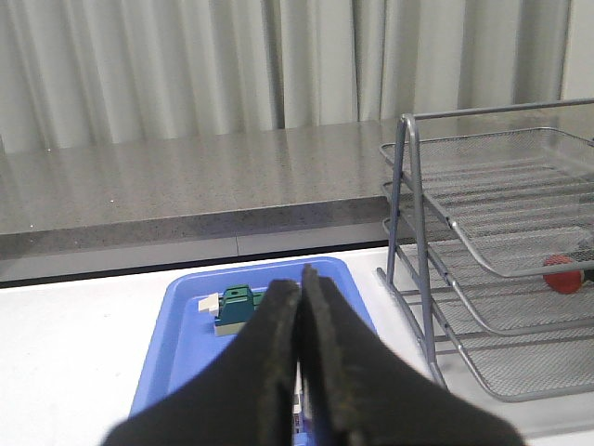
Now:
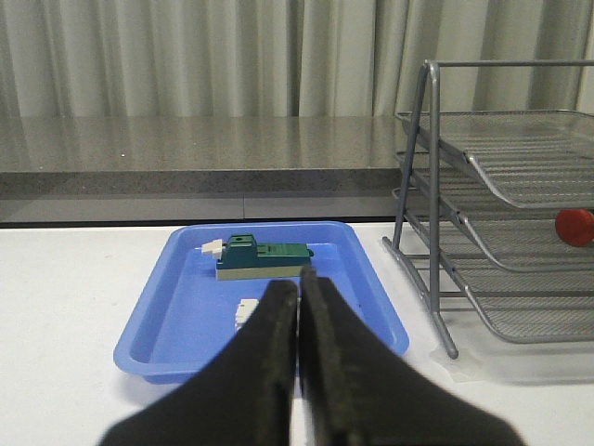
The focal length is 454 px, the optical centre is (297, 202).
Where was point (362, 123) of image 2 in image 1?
[349, 133]
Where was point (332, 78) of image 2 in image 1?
[316, 87]
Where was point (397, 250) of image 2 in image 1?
[391, 285]
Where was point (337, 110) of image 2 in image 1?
[323, 116]
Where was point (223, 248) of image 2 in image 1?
[219, 303]
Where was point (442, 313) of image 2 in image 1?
[438, 359]
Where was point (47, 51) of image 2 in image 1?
[25, 85]
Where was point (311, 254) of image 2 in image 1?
hidden
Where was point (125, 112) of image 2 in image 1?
[111, 139]
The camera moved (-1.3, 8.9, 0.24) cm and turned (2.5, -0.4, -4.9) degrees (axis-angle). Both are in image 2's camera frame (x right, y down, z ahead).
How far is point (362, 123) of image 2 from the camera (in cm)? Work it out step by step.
Match in image 1: (349, 133)
Lens distortion: small
Without the rotation = (349, 133) rotated by (-2.5, 0.4, 4.9) degrees = (357, 158)
Disparity in y = 158 - 123 = 35 px
Pixels from centre = 158 - 202 = -44 px
Depth = (focal length * move down - pixels from centre * move ahead) / disparity = (454 * 8.9 - (-44) * 0.24) / 35 = (4040.6 - (-10.56)) / 35 = 4051.16 / 35 = 115.7 cm
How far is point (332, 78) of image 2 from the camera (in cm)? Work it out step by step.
Match in image 1: (316, 87)
Lens distortion: small
Without the rotation = (316, 87) rotated by (-2.5, 0.4, 4.9) degrees = (328, 110)
Disparity in y = 110 - 78 = 32 px
Pixels from centre = 110 - 202 = -92 px
Depth = (focal length * move down - pixels from centre * move ahead) / disparity = (454 * 8.9 - (-92) * 0.24) / 32 = (4040.6 - (-22.08)) / 32 = 4062.68 / 32 = 127.0 cm
